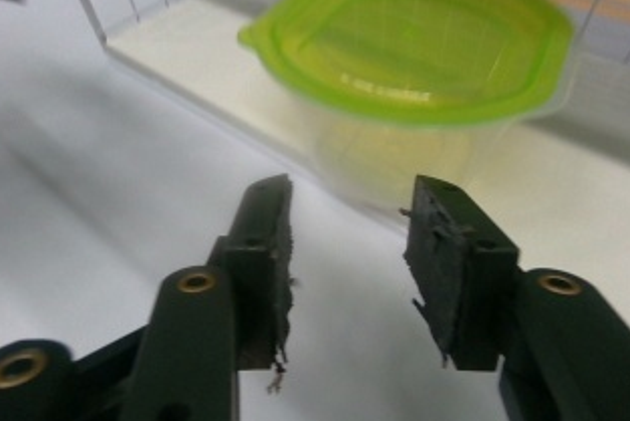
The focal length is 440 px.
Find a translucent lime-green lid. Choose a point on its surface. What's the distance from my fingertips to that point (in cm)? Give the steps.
Where the fingertips would meet: pixel (341, 218), depth ~ 11.2 cm
Translucent lime-green lid: pixel (377, 37), depth ~ 17.5 cm
Ahead = object depth - fingertip depth = 17.5 - 11.2 = 6.3 cm
Right of the fingertips ~ 1.9 cm
Down from the fingertips ~ -6.9 cm
Straight-line distance = sqrt(ahead**2 + right**2 + down**2) = sqrt(6.3**2 + 1.9**2 + (-6.9)**2) = 9.5 cm
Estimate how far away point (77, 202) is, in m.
0.21
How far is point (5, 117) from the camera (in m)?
0.26
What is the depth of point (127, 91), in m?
0.27
